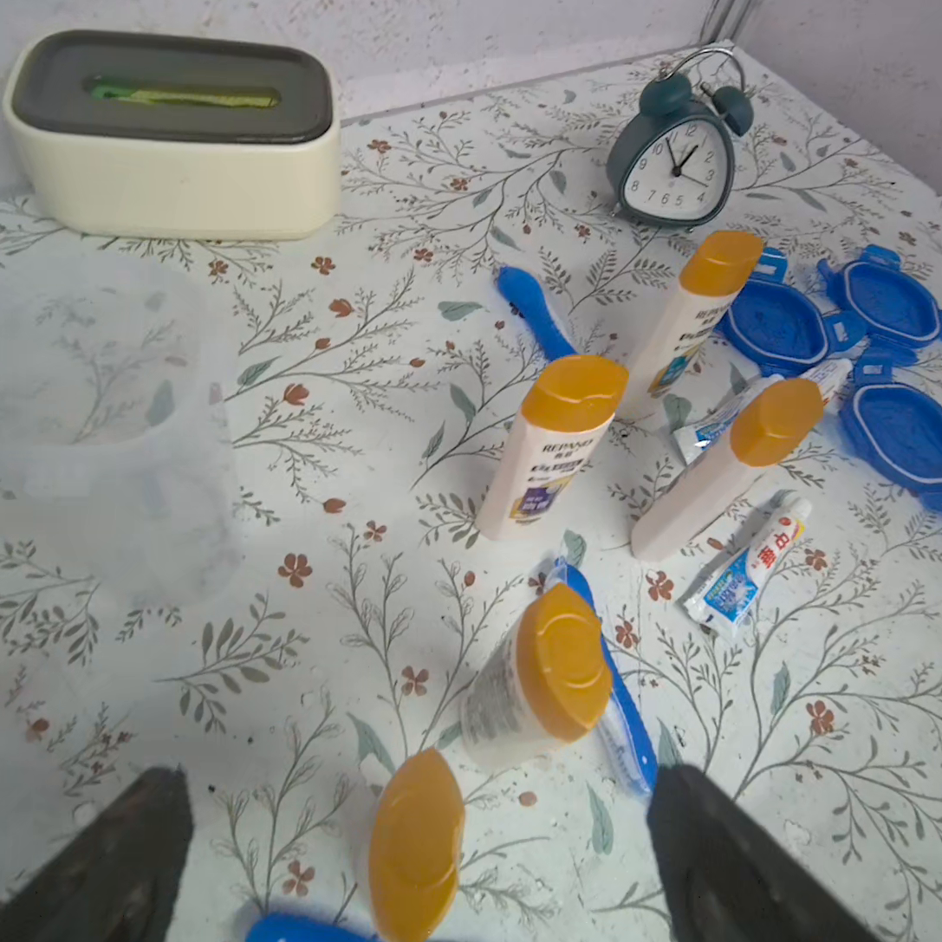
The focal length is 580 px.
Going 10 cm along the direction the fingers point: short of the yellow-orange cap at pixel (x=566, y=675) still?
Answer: no
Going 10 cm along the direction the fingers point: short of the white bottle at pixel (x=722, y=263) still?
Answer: yes
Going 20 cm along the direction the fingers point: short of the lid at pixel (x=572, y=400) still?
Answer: no
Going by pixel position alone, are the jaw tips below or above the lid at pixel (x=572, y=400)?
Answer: below
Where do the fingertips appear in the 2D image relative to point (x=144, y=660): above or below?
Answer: below
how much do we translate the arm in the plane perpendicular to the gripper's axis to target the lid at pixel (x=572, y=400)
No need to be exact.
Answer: right by 5 cm / up by 1 cm
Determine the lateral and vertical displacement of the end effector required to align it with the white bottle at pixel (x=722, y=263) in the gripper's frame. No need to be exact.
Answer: right by 14 cm / up by 4 cm
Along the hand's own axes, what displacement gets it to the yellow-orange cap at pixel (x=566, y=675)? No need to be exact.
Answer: right by 4 cm / down by 4 cm / forward by 6 cm
